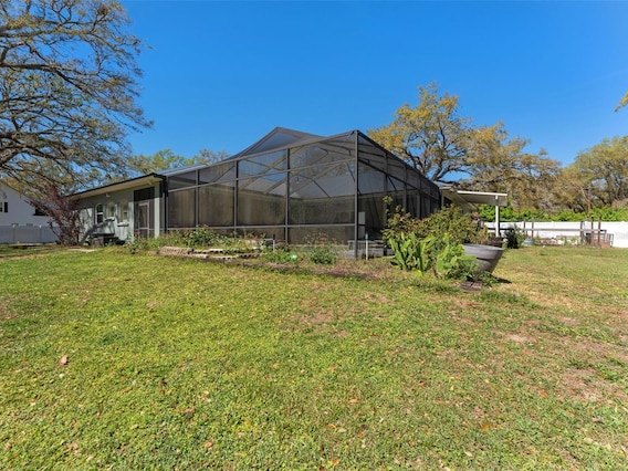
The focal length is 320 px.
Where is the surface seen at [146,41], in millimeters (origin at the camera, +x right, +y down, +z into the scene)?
(-6954, -8036, 13071)

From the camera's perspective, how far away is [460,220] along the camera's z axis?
27.0 feet

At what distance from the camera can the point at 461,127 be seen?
2420 cm

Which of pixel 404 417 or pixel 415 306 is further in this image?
pixel 415 306

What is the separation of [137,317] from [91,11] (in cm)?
1333

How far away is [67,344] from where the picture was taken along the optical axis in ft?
9.82

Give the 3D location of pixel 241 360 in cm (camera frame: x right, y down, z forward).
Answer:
(-62, 106, 270)

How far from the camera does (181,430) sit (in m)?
1.89

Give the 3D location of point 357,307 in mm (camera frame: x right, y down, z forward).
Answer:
(541, 910, 4086)

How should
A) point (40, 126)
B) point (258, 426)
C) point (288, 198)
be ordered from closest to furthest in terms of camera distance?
1. point (258, 426)
2. point (288, 198)
3. point (40, 126)

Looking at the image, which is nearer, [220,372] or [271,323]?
[220,372]

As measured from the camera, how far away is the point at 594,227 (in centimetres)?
2162

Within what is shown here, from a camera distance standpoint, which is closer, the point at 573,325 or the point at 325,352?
the point at 325,352

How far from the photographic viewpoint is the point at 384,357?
110 inches

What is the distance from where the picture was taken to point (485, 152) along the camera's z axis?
23.8 m

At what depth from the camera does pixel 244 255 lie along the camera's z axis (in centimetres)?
843

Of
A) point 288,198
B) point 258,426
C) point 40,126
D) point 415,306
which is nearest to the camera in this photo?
point 258,426

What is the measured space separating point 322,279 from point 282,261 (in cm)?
205

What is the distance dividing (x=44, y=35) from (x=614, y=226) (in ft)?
99.8

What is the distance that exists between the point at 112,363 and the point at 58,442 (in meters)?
0.91

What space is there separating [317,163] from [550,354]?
7042 millimetres

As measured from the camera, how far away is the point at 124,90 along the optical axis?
1380 centimetres

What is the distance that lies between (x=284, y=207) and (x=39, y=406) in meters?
7.69
